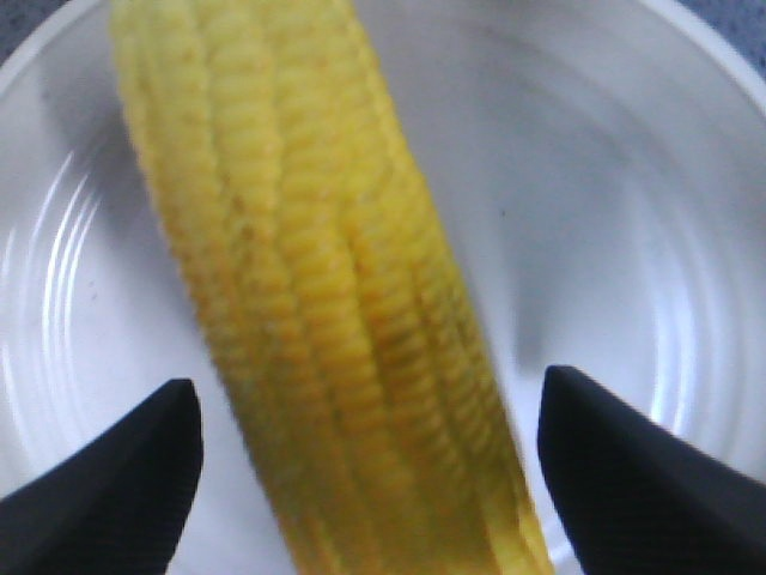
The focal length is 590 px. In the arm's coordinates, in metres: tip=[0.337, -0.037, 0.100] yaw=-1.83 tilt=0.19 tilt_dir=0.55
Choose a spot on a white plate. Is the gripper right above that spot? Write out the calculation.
White plate: at (646, 216)
Going straight down, the gripper lands at: (371, 409)
Error right in the image ≈ 0.055 m
Error up in the image ≈ 0.039 m
Image right, in the arm's axes = (cos(yaw), sin(yaw)) = (cos(-1.83), sin(-1.83)) = (-0.256, -0.967)
Image up, in the arm's axes = (-sin(yaw), cos(yaw)) = (0.967, -0.256)
Move = error right × image right + error up × image up = 0.055 × (-0.256, -0.967) + 0.039 × (0.967, -0.256) = (0.024, -0.063) m
New position = tip + move = (0.337, -0.037) + (0.024, -0.063) = (0.361, -0.100) m
Length of the move = √(0.024² + (-0.063)²) = 0.067 m
Lined up (within 0.02 m)? 0.067 ≥ 0.02, so no
